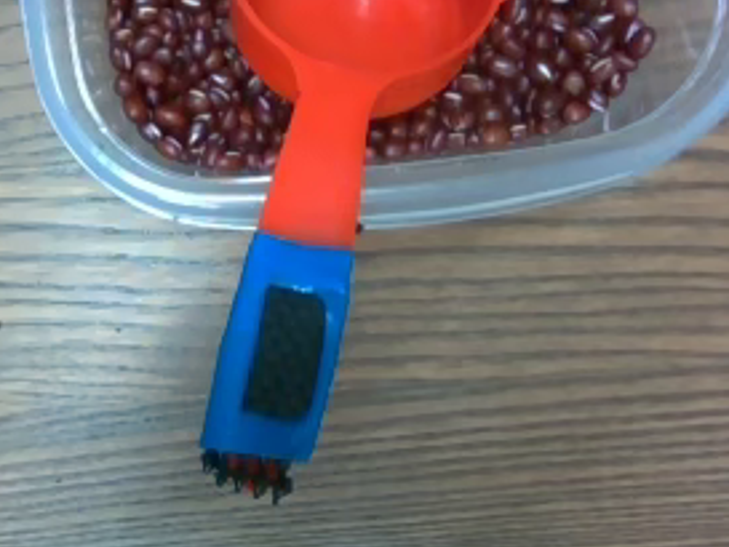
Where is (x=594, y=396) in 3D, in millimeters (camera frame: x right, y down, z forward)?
(67, 37, 277)

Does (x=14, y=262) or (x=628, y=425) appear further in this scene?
(x=628, y=425)

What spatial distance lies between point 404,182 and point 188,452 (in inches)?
4.71

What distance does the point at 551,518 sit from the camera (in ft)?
0.912

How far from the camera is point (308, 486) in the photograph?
0.268 metres

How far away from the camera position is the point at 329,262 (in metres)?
0.180

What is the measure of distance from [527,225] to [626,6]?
0.220ft

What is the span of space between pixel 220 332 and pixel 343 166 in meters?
0.094

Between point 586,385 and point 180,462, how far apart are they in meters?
0.125

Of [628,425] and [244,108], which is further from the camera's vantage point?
[628,425]

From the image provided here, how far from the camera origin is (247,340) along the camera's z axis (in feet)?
0.564

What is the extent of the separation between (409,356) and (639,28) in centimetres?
10.7

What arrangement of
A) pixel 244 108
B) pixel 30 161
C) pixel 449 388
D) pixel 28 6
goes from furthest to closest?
pixel 449 388, pixel 30 161, pixel 244 108, pixel 28 6

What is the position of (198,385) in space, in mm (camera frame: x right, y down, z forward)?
(-51, 35, 262)

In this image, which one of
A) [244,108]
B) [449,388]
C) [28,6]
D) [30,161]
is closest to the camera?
[28,6]

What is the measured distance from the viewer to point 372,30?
23.1cm

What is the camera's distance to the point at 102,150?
18.3 cm

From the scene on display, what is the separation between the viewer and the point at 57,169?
9.95 inches

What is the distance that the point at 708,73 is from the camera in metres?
0.203

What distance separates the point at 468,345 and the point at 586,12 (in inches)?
3.86

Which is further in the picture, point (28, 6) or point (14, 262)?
point (14, 262)

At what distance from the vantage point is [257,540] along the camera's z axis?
0.267 m

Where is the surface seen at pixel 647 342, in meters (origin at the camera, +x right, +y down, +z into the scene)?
(0.082, 0.021, 0.278)
